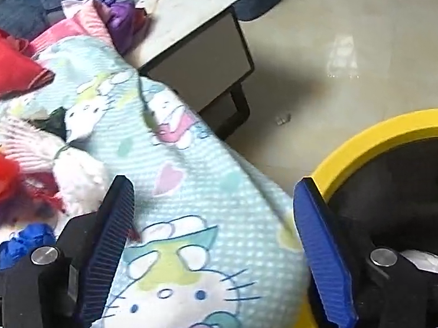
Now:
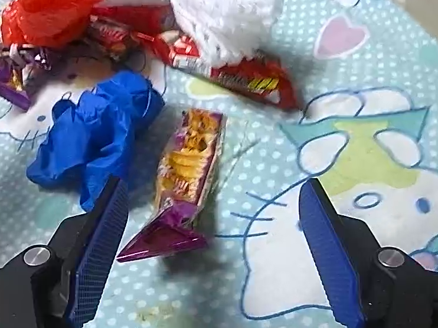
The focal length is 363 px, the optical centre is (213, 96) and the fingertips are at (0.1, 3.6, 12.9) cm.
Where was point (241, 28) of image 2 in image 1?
[86, 194]
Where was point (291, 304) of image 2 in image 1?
out of view
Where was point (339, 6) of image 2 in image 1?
[174, 151]
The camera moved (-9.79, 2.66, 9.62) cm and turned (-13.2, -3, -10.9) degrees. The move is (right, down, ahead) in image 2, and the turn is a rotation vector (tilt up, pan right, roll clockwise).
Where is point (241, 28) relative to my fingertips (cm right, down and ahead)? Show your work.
Same point in image 1: (86, 194)
Lens distortion: too large to triangulate
Depth by eye ≈ 16.0 cm
Right of the camera = (x - centre x) × depth / focal length = (241 - 213) × 16.0 / 363 = 1.2 cm
Down from the camera = (y - centre y) × depth / focal length = (28 - 96) × 16.0 / 363 = -3.0 cm
From the fingertips = (right, down, depth) - fingertips = (1.2, -3.0, 16.0) - (0.1, 3.6, 12.9) = (1.1, -6.6, 3.1) cm
If I closed now, would that point be between the fingertips? no
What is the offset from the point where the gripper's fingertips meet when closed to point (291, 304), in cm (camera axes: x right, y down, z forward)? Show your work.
Same point in image 1: out of view, so can't triangulate
Depth by eye ≈ 11.3 cm
Right of the camera ≈ 2.8 cm
Down from the camera ≈ 7.5 cm
From the fingertips = (right, down, depth) - fingertips = (2.8, 7.5, 11.3) - (0.1, 3.6, 12.9) = (2.7, 3.9, -1.6) cm
If I closed now, would that point be between the fingertips? no
